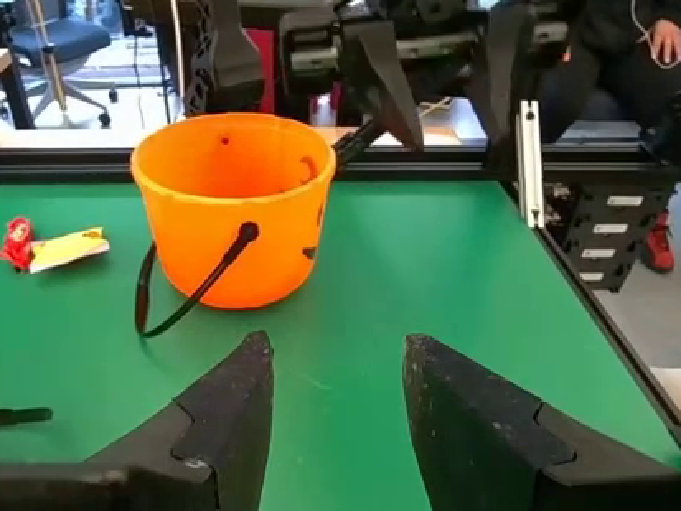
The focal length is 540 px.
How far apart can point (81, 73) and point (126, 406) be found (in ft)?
10.977

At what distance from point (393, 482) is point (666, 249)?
2112 mm

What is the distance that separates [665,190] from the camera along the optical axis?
2.487 ft

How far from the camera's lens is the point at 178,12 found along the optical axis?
946 millimetres

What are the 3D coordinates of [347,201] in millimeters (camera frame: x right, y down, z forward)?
(5, -66, 670)

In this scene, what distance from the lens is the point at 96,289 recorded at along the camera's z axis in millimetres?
501

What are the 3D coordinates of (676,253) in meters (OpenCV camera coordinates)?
(1.264, -0.007, 2.194)

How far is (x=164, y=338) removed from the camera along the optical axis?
0.457 metres

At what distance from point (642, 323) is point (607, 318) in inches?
59.62

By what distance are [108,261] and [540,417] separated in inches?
21.26

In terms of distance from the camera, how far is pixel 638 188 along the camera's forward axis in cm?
75.2

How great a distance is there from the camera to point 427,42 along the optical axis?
339 mm

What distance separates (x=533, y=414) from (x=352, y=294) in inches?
18.00

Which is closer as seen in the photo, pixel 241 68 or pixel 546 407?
pixel 546 407

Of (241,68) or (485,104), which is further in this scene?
(241,68)

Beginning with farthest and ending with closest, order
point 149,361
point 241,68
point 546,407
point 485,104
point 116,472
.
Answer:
1. point 241,68
2. point 149,361
3. point 485,104
4. point 546,407
5. point 116,472

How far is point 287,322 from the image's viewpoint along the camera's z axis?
1.604ft

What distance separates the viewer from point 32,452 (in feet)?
1.167

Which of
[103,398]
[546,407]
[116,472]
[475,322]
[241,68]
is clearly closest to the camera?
[116,472]

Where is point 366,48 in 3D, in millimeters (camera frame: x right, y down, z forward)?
(14, -118, 312)

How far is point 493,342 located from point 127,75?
332.8 centimetres

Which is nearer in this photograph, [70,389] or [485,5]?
[485,5]

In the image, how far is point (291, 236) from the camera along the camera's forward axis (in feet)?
1.454
